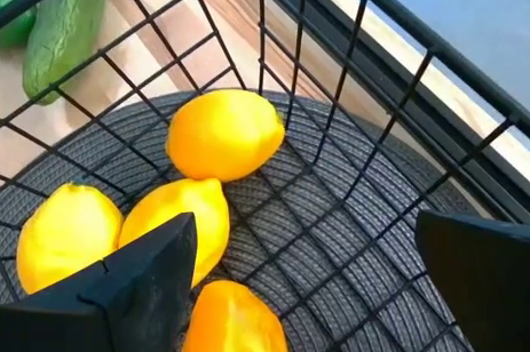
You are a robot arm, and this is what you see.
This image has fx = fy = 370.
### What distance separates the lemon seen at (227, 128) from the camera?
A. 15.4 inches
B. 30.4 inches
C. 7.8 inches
C.

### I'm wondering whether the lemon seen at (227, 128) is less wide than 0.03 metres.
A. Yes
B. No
B.

